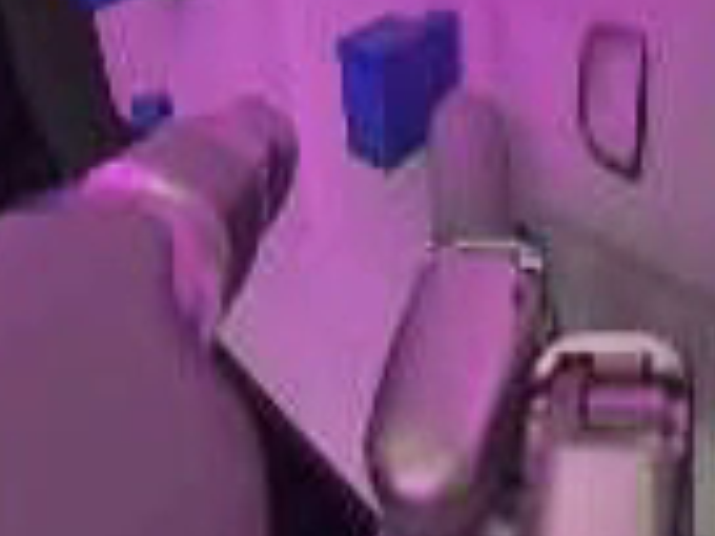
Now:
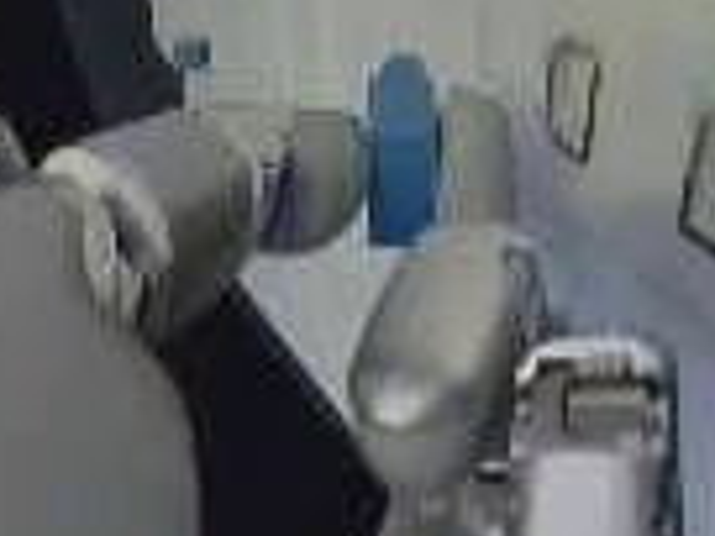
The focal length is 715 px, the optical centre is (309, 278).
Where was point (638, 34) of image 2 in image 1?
[696, 4]
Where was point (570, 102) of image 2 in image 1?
[611, 103]
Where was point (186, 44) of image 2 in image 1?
[144, 100]
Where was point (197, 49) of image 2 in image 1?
[156, 104]
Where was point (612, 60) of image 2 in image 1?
[664, 43]
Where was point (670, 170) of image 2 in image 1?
out of view
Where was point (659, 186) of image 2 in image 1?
out of view
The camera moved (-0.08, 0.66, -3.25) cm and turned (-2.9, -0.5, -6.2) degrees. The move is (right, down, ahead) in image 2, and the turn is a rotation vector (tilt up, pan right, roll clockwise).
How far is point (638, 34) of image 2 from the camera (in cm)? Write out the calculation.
Match in image 1: (696, 4)
Lens distortion: too large to triangulate
Estimated depth: about 12.4 cm
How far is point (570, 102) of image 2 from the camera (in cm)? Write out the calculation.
Match in image 1: (611, 103)
Lens distortion: too large to triangulate
Estimated depth: about 14.4 cm
